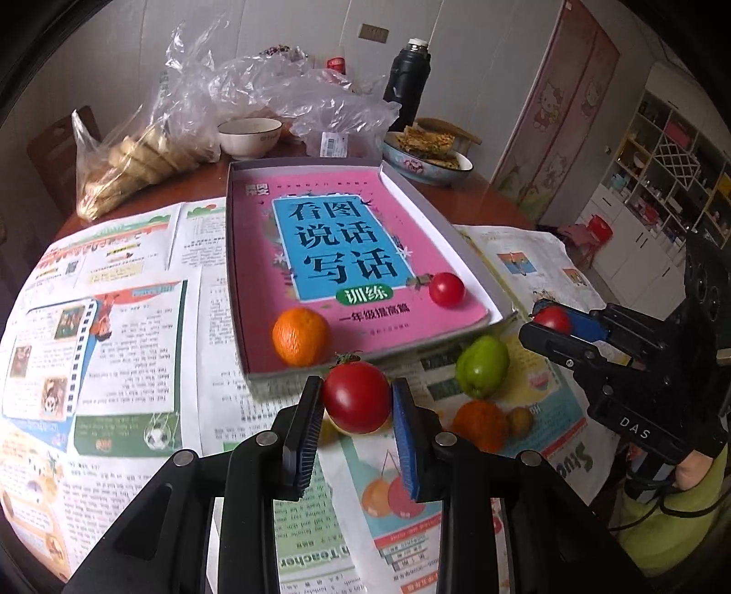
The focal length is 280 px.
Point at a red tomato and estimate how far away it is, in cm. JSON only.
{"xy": [357, 402], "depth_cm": 10.8}
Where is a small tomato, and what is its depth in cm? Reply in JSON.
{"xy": [447, 289], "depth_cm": 23.2}
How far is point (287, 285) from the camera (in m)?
0.232
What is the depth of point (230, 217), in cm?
25.2
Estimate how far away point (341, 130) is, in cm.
34.7
